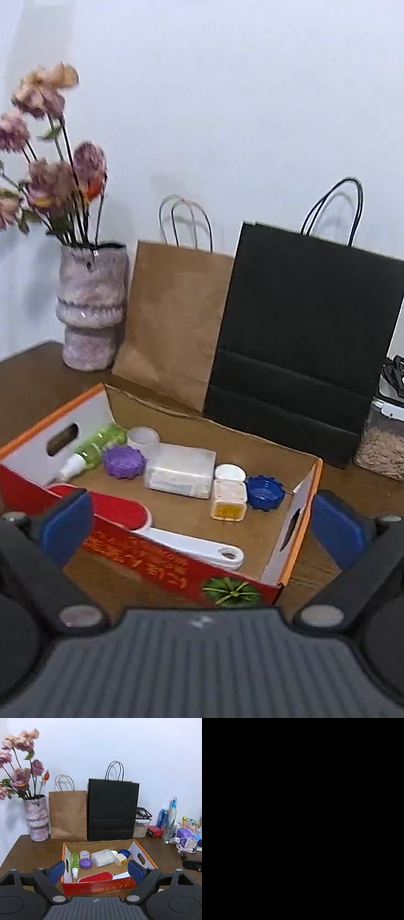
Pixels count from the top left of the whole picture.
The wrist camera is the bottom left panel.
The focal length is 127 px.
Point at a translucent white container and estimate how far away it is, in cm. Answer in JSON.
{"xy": [103, 857], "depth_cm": 50.4}
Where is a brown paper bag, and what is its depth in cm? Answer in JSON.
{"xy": [67, 814], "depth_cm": 65.2}
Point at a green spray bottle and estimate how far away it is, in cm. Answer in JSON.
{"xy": [74, 860], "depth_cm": 49.8}
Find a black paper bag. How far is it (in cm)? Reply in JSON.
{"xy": [112, 809], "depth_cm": 62.8}
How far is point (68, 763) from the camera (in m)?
0.587
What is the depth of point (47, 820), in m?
0.639
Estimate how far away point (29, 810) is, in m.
0.551
